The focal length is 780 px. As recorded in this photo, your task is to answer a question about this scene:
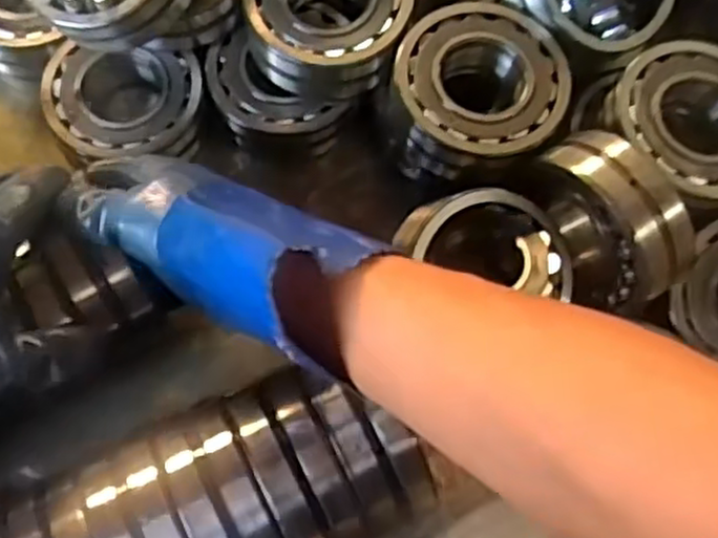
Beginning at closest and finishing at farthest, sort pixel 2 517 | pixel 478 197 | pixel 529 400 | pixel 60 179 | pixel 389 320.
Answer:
1. pixel 529 400
2. pixel 389 320
3. pixel 2 517
4. pixel 60 179
5. pixel 478 197

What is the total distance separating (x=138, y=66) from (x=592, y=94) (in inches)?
13.09

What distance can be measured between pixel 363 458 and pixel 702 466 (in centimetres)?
19.7

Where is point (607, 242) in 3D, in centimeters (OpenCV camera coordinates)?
(15.3, -1.6, 49.3)

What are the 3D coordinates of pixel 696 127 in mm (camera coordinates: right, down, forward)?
(235, -99, 560)

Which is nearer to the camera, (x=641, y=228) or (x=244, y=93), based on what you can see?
(x=641, y=228)

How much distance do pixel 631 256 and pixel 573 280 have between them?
6.1 cm

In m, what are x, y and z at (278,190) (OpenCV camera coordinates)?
(-0.064, -0.063, 0.619)

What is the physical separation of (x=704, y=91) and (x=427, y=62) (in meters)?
0.19

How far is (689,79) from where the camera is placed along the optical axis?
0.53 metres

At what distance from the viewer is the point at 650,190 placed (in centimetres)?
49.7

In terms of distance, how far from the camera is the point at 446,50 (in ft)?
1.73

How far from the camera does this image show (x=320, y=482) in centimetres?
41.3

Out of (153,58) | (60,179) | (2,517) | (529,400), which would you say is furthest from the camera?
(153,58)

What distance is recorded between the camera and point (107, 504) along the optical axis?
0.40m

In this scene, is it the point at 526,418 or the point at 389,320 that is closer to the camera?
the point at 526,418

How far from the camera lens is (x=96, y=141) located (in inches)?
21.57

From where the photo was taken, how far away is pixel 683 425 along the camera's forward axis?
0.26m

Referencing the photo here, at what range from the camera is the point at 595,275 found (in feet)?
1.74

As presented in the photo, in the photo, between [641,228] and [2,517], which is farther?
[641,228]

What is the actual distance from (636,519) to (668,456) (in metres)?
0.02

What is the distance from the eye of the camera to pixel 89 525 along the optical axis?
39.1 cm

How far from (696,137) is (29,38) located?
1.588ft
